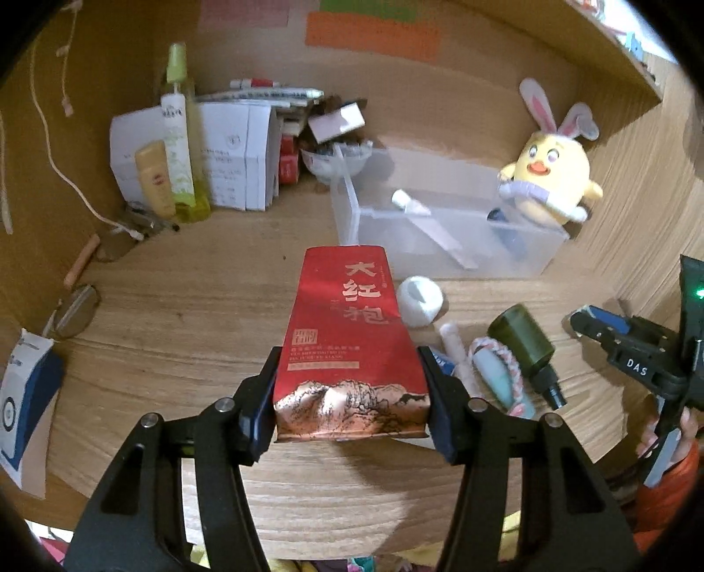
Q1. How far does the point at (x=384, y=344) lie from the point of view of this shot? (in meters) Just the number.
A1. 0.108

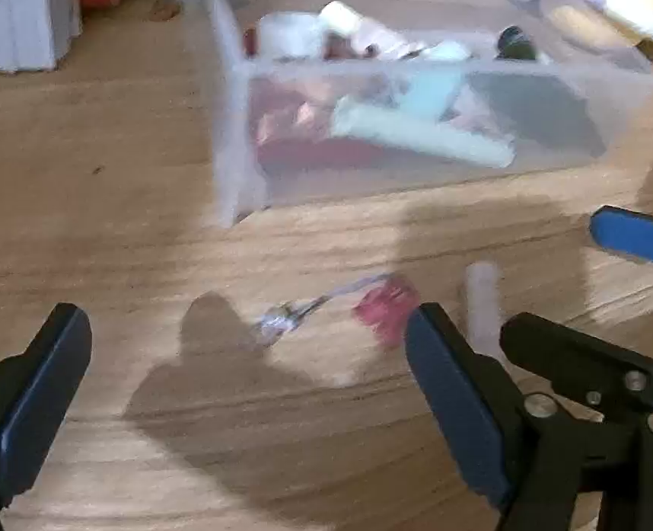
Q2. How far does the point at (x=22, y=173) lie from the point of view of this shot? (in meters) Just the number.
A2. 0.182

